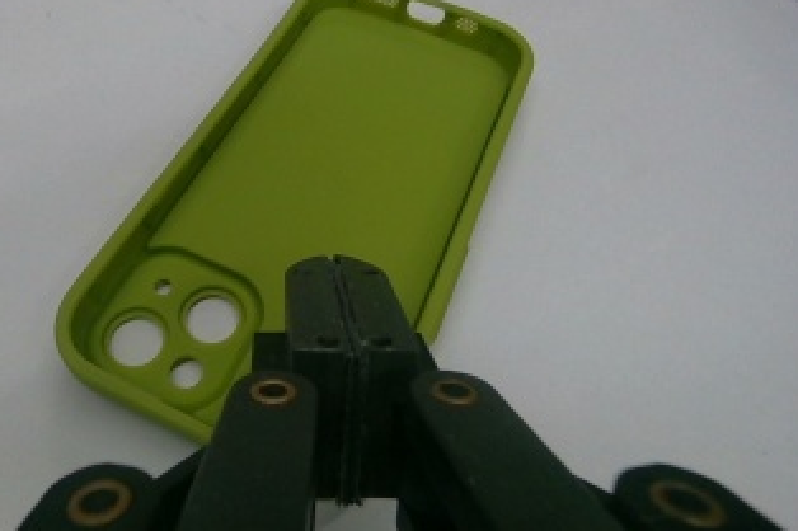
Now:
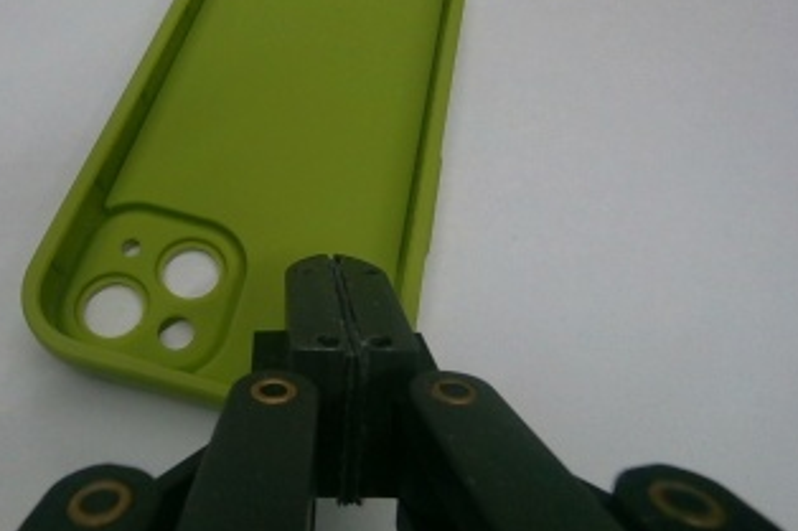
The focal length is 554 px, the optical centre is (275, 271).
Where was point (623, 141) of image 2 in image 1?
out of view
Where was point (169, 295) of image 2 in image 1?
moved
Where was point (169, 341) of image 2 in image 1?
moved
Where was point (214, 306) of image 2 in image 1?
moved
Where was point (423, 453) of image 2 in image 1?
on the gripper
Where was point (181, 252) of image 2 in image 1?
moved
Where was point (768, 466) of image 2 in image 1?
out of view
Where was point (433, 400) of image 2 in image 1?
on the gripper
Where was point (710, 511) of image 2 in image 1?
on the gripper
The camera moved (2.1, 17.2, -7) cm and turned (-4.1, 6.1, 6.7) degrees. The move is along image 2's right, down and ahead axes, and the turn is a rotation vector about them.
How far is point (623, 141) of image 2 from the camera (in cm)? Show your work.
Match in image 1: out of view, so can't triangulate
Depth: about 15.1 cm
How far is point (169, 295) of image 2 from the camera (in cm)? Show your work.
Match in image 1: it moved, so can't triangulate
Depth: about 11.8 cm
